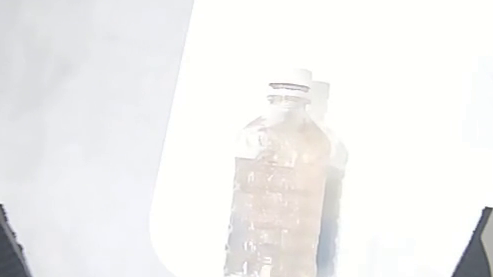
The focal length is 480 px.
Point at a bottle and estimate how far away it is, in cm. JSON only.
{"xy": [282, 149], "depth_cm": 34.2}
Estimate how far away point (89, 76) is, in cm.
122.9
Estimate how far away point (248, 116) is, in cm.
38.4
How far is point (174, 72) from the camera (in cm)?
112.4
